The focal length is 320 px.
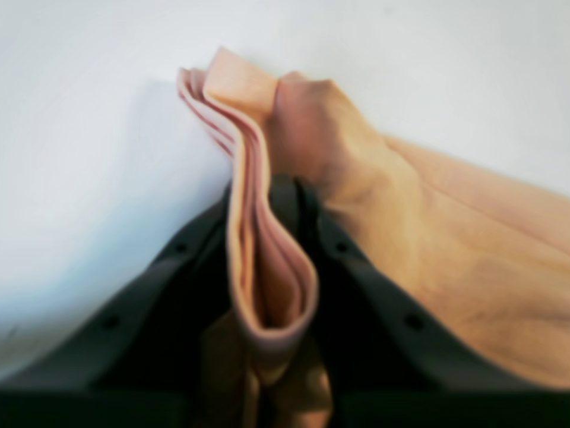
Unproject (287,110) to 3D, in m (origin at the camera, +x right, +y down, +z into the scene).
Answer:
(0.001, -0.043, 0.135)

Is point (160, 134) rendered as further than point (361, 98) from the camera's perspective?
No

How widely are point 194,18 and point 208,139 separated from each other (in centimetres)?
7.3

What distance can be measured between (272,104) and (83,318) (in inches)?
4.10

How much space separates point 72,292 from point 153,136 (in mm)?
63

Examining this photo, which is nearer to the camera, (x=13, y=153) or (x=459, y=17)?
(x=13, y=153)

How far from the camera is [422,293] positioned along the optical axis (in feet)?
0.430

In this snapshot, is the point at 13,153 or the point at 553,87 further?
the point at 553,87

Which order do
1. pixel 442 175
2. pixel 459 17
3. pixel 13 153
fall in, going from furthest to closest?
pixel 459 17
pixel 442 175
pixel 13 153

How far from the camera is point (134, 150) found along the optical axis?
0.118m

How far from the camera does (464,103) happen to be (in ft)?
0.651

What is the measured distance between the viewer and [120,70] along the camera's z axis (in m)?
0.130

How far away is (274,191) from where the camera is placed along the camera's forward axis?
10.6 cm

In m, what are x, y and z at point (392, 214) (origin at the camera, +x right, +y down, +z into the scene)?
(0.043, 0.000, 0.133)

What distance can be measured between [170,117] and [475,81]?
0.626 feet

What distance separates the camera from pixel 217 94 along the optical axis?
0.415ft

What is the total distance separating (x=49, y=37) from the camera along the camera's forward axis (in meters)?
0.124

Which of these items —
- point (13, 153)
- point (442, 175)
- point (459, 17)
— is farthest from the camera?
point (459, 17)

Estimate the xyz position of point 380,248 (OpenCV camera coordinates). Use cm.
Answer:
(3.6, 1.3, 12.6)

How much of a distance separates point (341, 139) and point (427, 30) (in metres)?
0.141

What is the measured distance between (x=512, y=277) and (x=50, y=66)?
8.38 inches

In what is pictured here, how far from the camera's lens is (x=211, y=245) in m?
0.088

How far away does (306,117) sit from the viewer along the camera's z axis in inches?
5.26
